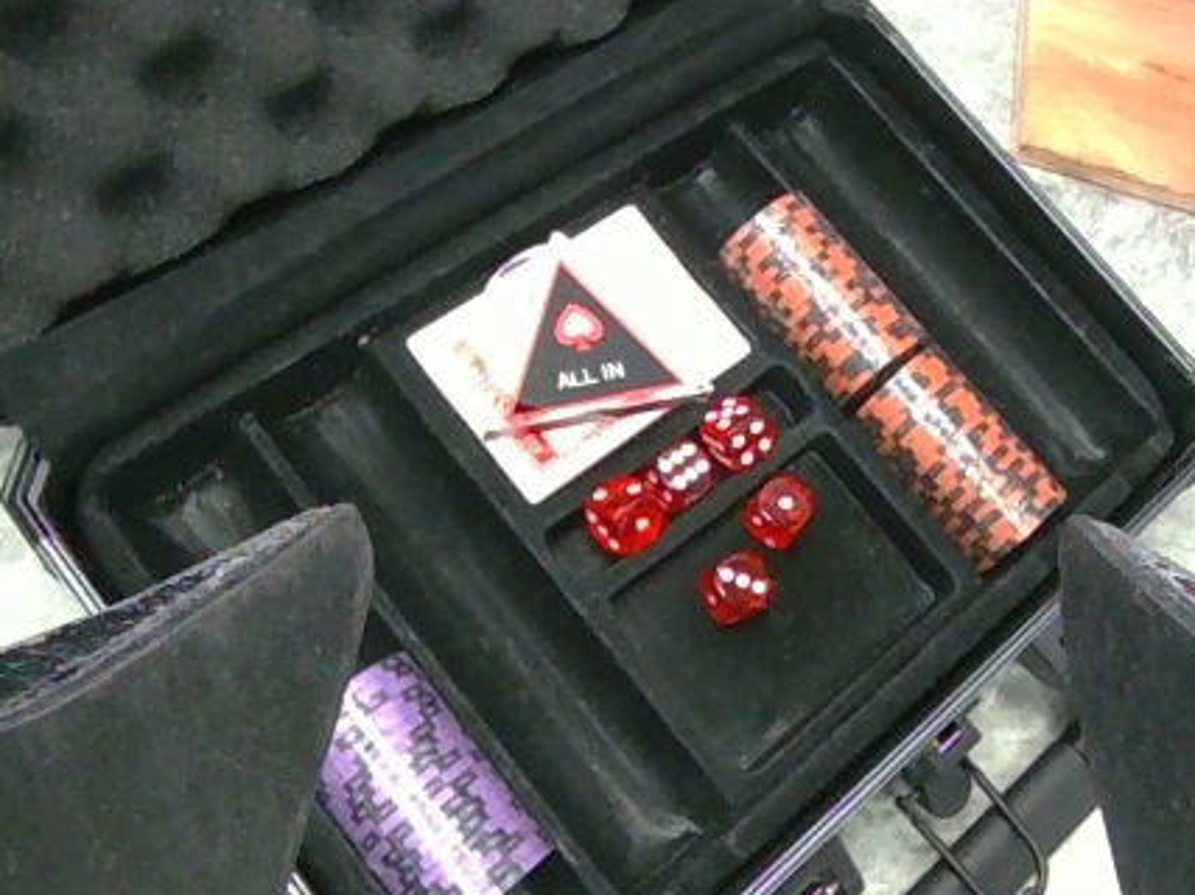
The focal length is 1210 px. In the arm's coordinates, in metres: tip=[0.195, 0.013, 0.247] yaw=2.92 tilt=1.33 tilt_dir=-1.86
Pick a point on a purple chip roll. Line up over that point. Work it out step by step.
Purple chip roll: pixel (435, 823)
Where the gripper would land: (528, 768)
Gap right in the picture ~ -0.024 m
Gap up in the picture ~ -0.018 m
Picture right, in the arm's axes = (cos(yaw), sin(yaw)) = (cos(2.92), sin(2.92)) = (-0.976, 0.220)
Picture up, in the arm's axes = (-sin(yaw), cos(yaw)) = (-0.220, -0.976)
Move = gap right * picture right + gap up * picture up = -0.024 * (-0.976, 0.220) + (-0.018) * (-0.220, -0.976) = (0.027, 0.012) m
Goal = tip + move = (0.195, 0.013) + (0.027, 0.012) = (0.222, 0.025) m
Length of the move = sqrt(0.027**2 + 0.012**2) = 0.030 m
Lined up to begin with (within 0.02 m)? 0.030 >= 0.02, so no
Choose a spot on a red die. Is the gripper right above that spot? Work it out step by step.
Red die: pixel (625, 510)
Where the gripper would land: (528, 768)
Gap right in the picture ~ 0.023 m
Gap up in the picture ~ 0.077 m
Picture right, in the arm's axes = (cos(yaw), sin(yaw)) = (cos(2.92), sin(2.92)) = (-0.976, 0.220)
Picture up, in the arm's axes = (-sin(yaw), cos(yaw)) = (-0.220, -0.976)
Move = gap right * picture right + gap up * picture up = 0.023 * (-0.976, 0.220) + 0.077 * (-0.220, -0.976) = (-0.039, -0.070) m
Goal = tip + move = (0.195, 0.013) + (-0.039, -0.070) = (0.156, -0.057) m
Length of the move = sqrt((-0.039)**2 + (-0.070)**2) = 0.080 m
Lined up (within 0.02 m)? 0.080 >= 0.02, so no
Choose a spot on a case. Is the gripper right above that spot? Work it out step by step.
Case: pixel (172, 26)
Where the gripper would land: (528, 768)
Gap right in the picture ~ -0.115 m
Gap up in the picture ~ 0.170 m
Picture right, in the arm's axes = (cos(yaw), sin(yaw)) = (cos(2.92), sin(2.92)) = (-0.976, 0.220)
Picture up, in the arm's axes = (-sin(yaw), cos(yaw)) = (-0.220, -0.976)
Move = gap right * picture right + gap up * picture up = -0.115 * (-0.976, 0.220) + 0.170 * (-0.220, -0.976) = (0.075, -0.191) m
Goal = tip + move = (0.195, 0.013) + (0.075, -0.191) = (0.270, -0.178) m
Length of the move = sqrt(0.075**2 + (-0.191)**2) = 0.205 m
Lined up (within 0.02 m)? 0.205 >= 0.02, so no
